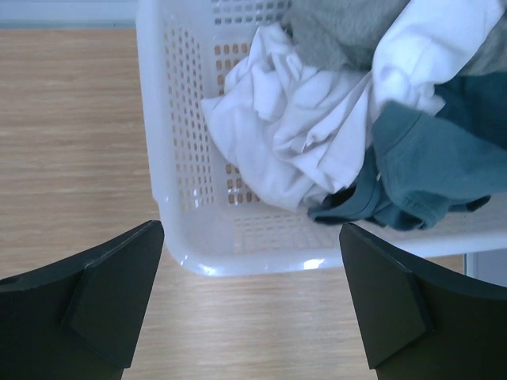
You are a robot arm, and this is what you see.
In gripper-forward terms, how far away is the basket at 162,158 from the tips?
(A) 147 millimetres
(B) 83 millimetres
-> (B) 83 millimetres
State whether the basket at 162,158 appears left or right of the gripper.
(A) left
(B) right
-> (A) left
